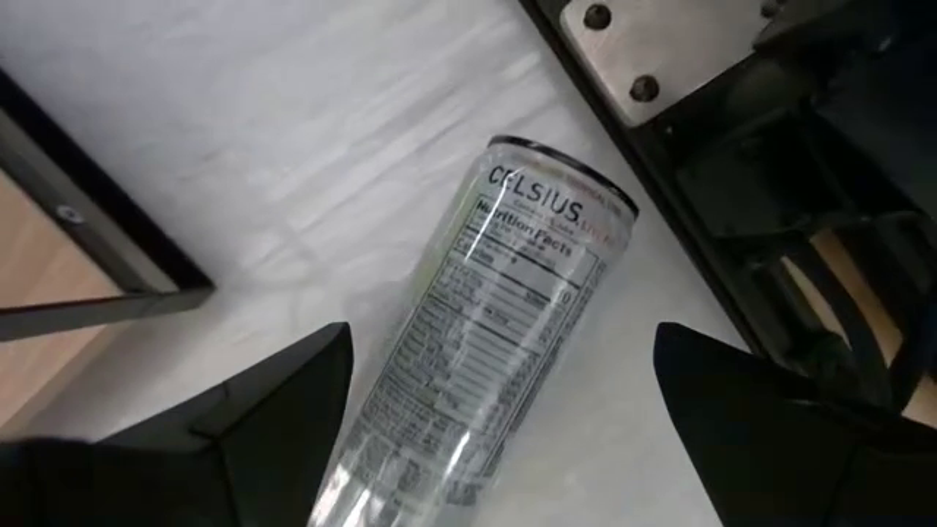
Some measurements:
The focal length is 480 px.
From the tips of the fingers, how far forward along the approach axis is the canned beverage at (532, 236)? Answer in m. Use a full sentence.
The fingertips would draw even with the canned beverage after a forward move of 0.032 m.
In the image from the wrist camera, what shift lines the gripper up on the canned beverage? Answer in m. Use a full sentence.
Aligning the claw with the canned beverage in the tool frame takes 0.008 m to the right and 0.016 m up.
